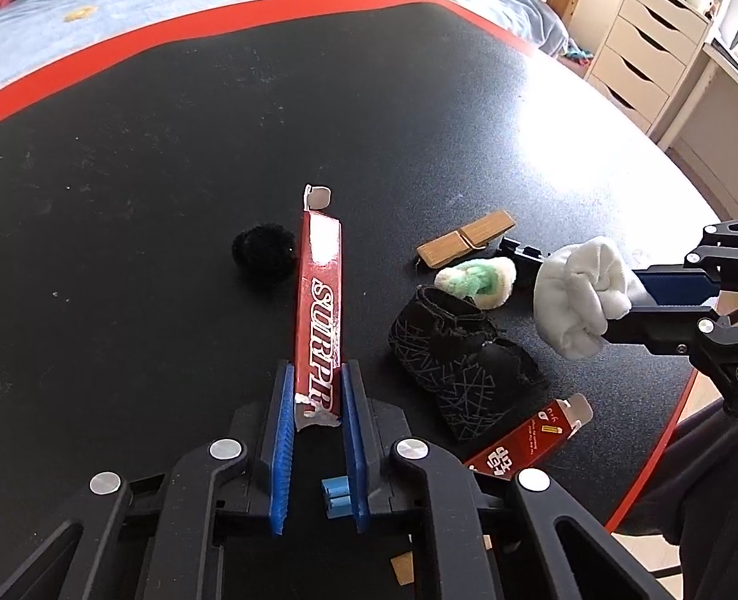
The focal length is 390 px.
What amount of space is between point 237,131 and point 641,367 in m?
0.273

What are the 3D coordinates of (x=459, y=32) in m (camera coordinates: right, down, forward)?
(0.110, -0.289, 0.353)

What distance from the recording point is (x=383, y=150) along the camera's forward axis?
222 mm

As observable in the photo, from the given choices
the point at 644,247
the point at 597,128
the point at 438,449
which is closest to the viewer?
the point at 438,449

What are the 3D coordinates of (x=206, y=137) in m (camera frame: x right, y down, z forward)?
(-0.094, -0.096, 0.204)

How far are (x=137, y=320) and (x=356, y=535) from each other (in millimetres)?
123

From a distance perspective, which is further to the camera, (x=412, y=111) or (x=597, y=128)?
(x=597, y=128)

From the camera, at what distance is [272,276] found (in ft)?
0.523

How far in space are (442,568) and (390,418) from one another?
0.046 meters

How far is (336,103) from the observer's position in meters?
0.239

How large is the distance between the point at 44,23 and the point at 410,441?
889 mm

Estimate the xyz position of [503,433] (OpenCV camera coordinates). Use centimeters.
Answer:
(5.7, 5.6, 15.2)

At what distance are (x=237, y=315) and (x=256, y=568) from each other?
0.101 m

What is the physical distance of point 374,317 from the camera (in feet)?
0.549

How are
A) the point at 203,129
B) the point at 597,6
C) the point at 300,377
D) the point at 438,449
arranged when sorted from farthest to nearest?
the point at 597,6
the point at 203,129
the point at 300,377
the point at 438,449

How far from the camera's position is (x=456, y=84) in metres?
0.284

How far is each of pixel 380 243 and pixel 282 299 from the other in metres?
0.056

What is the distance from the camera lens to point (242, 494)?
0.069 m

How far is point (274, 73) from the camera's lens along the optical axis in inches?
9.84

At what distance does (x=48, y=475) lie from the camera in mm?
105

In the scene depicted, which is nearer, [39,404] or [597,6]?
[39,404]

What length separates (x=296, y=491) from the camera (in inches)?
5.03

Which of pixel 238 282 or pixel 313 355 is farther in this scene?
pixel 238 282
